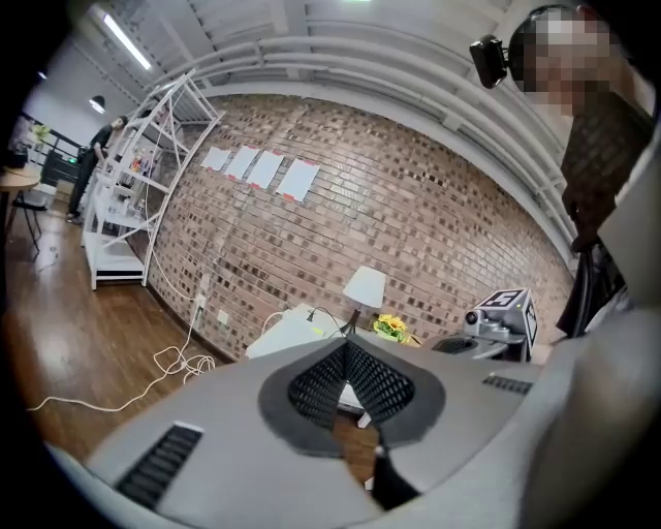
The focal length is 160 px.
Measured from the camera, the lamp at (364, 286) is 707 mm away.
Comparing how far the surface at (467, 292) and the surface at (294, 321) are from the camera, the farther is the surface at (467, 292).
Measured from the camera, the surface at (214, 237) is 954 mm away.
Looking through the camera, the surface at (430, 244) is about 958 mm away.
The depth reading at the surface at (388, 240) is 958 mm.
